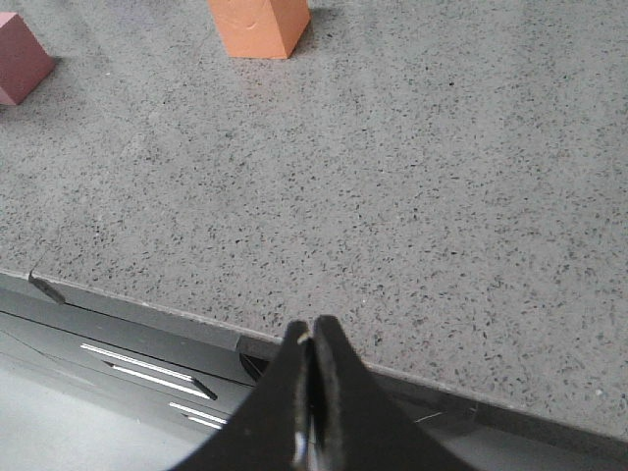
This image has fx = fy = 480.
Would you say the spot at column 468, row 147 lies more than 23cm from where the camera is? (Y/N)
Y
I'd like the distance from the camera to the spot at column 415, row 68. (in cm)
around 37.2cm
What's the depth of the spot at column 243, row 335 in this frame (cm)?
around 26.7cm
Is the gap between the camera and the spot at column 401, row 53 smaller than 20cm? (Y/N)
N
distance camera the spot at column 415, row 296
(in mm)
around 258mm
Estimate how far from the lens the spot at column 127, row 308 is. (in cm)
around 30.8cm
